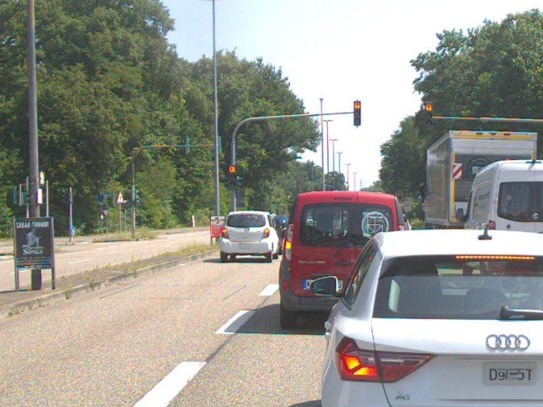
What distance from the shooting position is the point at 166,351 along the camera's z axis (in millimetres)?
10978

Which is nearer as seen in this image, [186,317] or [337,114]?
[186,317]

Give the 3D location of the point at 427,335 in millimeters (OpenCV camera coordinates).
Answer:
(705, 570, 4405)

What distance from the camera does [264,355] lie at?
10645 millimetres

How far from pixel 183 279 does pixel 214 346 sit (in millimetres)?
11312

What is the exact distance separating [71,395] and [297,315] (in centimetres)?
488

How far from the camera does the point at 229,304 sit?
1668 centimetres

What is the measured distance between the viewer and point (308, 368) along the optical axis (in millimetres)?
9809

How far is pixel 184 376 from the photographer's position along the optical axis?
9.31m

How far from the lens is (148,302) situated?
17.0 meters

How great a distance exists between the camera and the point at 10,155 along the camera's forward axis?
8209cm

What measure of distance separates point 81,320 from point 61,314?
100cm

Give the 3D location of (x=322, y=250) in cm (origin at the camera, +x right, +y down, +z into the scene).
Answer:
(65, 58, 1265)

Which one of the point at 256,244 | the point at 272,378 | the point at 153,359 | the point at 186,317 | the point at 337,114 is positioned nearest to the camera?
the point at 272,378

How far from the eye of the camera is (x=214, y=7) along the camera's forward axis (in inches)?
1691

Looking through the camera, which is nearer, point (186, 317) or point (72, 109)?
point (186, 317)

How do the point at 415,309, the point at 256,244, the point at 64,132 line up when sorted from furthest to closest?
the point at 64,132, the point at 256,244, the point at 415,309

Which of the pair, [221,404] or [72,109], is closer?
[221,404]

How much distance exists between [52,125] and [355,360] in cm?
7903

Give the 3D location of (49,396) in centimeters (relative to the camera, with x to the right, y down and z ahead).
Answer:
(-184, 154, 847)

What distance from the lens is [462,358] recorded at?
14.5ft

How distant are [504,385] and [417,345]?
1.40 feet

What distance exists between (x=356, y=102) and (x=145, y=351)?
122ft
